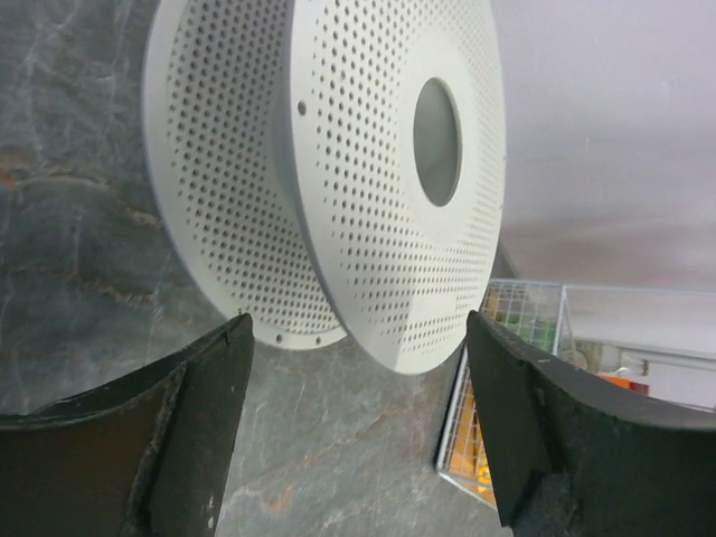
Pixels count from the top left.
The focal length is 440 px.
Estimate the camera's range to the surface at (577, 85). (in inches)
12.2in
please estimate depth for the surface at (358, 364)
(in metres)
0.269m
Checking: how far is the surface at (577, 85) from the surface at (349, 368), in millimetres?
253mm
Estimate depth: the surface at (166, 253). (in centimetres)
15.6cm
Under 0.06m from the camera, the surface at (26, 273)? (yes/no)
no
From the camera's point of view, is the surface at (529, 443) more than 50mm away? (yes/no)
yes
